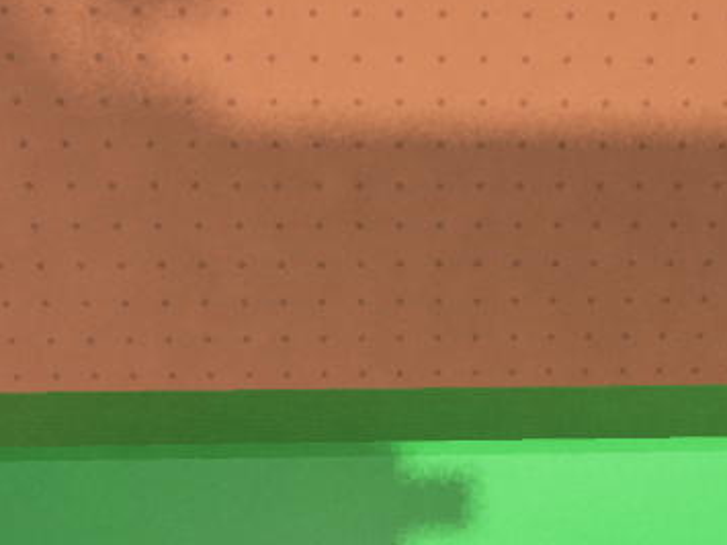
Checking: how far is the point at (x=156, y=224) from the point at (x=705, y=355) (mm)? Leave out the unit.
720
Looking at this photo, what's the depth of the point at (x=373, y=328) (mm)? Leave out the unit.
1052
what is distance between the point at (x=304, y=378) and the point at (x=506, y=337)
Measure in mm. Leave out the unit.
268
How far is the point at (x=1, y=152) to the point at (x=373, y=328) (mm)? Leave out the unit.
487
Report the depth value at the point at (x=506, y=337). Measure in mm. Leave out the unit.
1050
